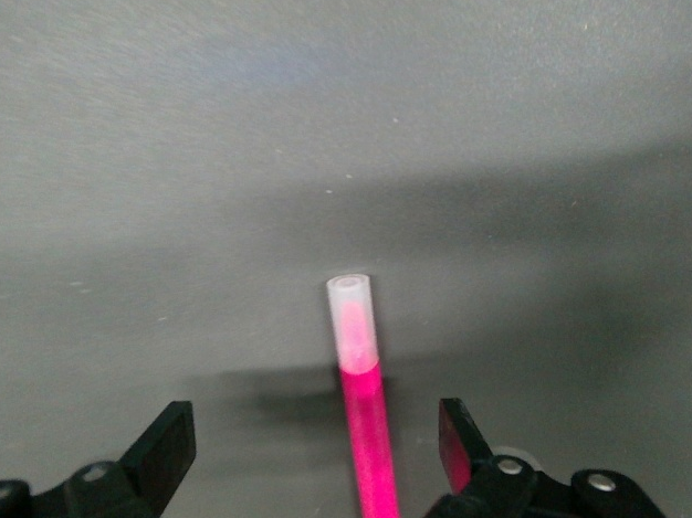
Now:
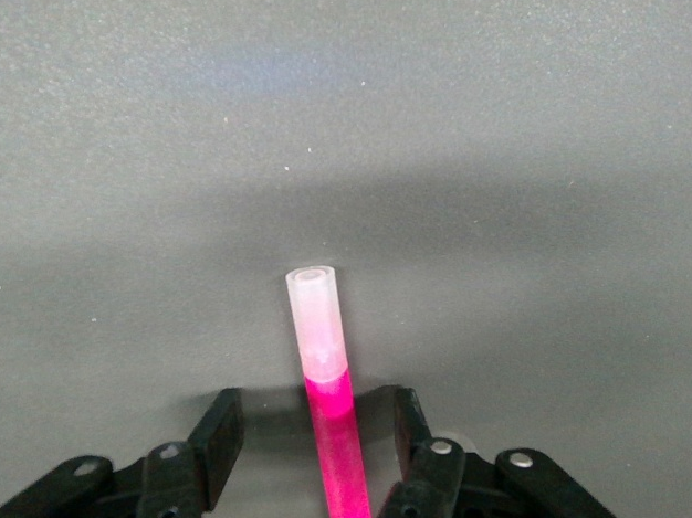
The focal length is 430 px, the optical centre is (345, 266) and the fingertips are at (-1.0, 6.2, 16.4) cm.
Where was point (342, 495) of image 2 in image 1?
[371, 470]
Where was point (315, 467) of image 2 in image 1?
[348, 445]
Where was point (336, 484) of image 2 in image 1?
[366, 462]
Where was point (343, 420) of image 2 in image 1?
[374, 406]
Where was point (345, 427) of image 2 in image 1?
[376, 412]
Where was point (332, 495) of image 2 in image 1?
[362, 473]
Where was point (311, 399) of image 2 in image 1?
[345, 387]
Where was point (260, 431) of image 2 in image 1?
[298, 406]
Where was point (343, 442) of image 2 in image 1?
[373, 425]
